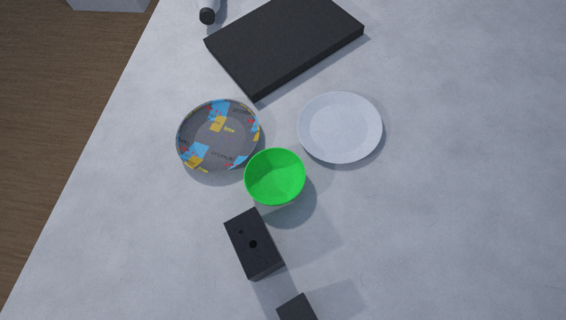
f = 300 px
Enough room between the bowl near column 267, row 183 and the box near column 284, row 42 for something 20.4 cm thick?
No.
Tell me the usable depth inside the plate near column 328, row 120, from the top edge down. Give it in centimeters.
0.7 cm.
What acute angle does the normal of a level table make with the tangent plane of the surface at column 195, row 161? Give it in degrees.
61 degrees.
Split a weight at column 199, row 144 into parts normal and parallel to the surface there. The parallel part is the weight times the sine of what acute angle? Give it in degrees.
0 degrees.
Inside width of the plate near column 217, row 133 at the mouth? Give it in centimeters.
12.9 cm.
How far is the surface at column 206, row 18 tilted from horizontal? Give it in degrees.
90 degrees.
